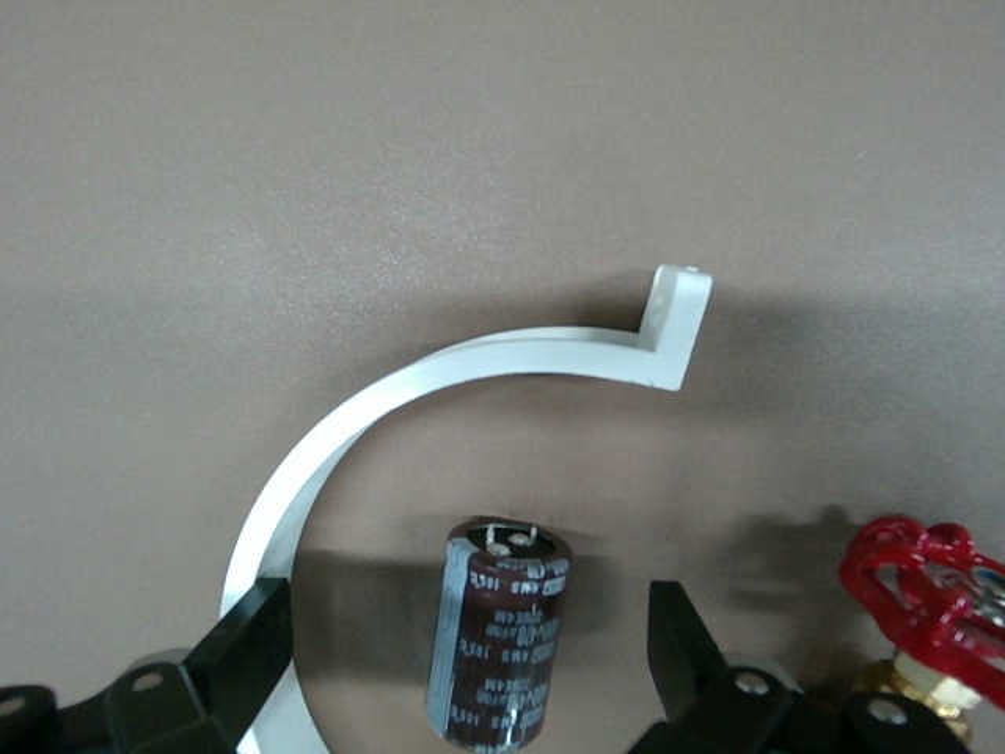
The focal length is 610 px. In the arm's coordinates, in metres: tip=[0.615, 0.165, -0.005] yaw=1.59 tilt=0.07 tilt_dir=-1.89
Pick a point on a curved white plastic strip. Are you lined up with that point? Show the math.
Curved white plastic strip: at (650, 357)
Where the gripper would land: (469, 613)
Gap right in the image ≈ 0.044 m
Gap up in the image ≈ 0.069 m
Image right, in the arm's axes = (cos(yaw), sin(yaw)) = (cos(1.59), sin(1.59)) = (-0.019, 1.000)
Image up, in the arm's axes = (-sin(yaw), cos(yaw)) = (-1.000, -0.019)
Move = gap right · image right + gap up · image up = 0.044 · (-0.019, 1.000) + 0.069 · (-1.000, -0.019) = (-0.070, 0.043) m
New position = tip + move = (0.615, 0.165) + (-0.070, 0.043) = (0.545, 0.208) m
Distance to move = √((-0.070)² + 0.043²) = 0.082 m
Lined up (within 0.02 m)? 0.082 ≥ 0.02, so no
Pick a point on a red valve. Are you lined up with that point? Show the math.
Red valve: at (933, 592)
Where the gripper would land: (469, 613)
Gap right in the image ≈ 0.098 m
Gap up in the image ≈ 0.021 m
Image right, in the arm's axes = (cos(yaw), sin(yaw)) = (cos(1.59), sin(1.59)) = (-0.019, 1.000)
Image up, in the arm's axes = (-sin(yaw), cos(yaw)) = (-1.000, -0.019)
Move = gap right · image right + gap up · image up = 0.098 · (-0.019, 1.000) + 0.021 · (-1.000, -0.019) = (-0.023, 0.098) m
New position = tip + move = (0.615, 0.165) + (-0.023, 0.098) = (0.592, 0.263) m
Distance to move = √((-0.023)² + 0.098²) = 0.101 m
Lined up (within 0.02 m)? 0.101 ≥ 0.02, so no
